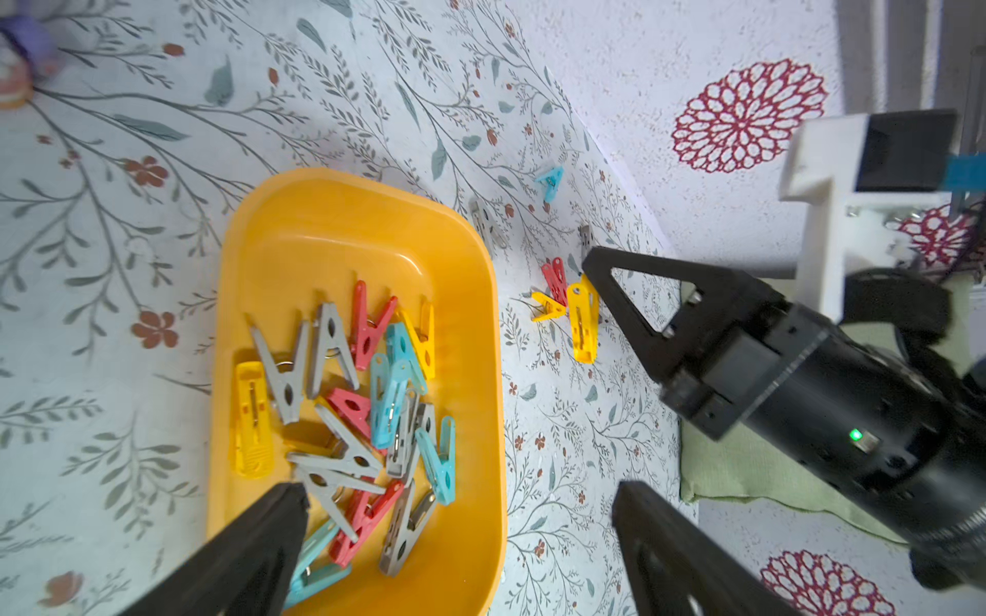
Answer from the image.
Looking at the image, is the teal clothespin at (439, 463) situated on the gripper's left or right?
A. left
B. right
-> A. left
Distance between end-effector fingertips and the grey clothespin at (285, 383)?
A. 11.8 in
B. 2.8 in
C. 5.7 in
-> C. 5.7 in
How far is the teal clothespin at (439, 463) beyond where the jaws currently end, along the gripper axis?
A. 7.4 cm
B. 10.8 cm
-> B. 10.8 cm
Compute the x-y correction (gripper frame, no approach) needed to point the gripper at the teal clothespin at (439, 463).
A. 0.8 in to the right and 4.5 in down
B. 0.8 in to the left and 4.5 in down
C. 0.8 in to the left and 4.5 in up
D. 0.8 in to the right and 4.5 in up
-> B. 0.8 in to the left and 4.5 in down
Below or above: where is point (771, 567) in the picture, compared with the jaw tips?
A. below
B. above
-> A. below
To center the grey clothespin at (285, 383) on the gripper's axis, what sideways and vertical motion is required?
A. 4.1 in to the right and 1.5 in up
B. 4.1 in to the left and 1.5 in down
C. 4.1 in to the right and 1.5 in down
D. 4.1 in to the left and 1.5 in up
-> B. 4.1 in to the left and 1.5 in down
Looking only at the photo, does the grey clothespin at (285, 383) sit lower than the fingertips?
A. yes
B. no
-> B. no
